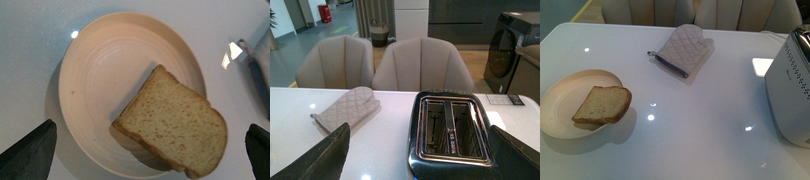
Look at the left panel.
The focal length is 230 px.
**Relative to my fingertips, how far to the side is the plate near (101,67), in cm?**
Left by 4.7 cm

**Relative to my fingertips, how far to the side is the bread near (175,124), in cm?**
Right by 5.3 cm

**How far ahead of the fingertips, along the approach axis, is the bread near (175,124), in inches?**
6.2 in

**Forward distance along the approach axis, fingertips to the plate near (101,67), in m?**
0.208 m

